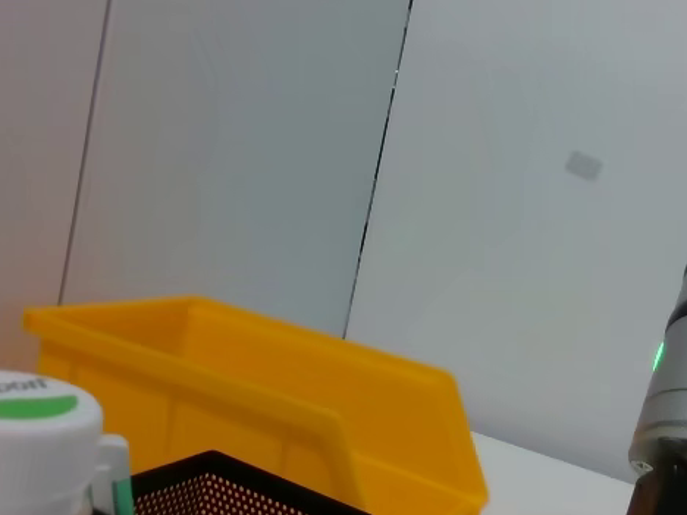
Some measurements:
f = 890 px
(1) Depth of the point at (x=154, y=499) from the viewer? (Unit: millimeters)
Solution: Depth: 317 mm.
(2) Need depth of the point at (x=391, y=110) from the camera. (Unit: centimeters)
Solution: The camera is 90.1 cm from the point at (x=391, y=110).
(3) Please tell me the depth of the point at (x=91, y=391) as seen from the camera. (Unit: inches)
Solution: Its depth is about 17.5 in.
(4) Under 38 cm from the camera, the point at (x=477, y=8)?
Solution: no
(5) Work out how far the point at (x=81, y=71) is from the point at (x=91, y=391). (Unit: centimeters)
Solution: Close to 18.9 cm.
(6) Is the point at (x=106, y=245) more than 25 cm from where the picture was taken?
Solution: yes
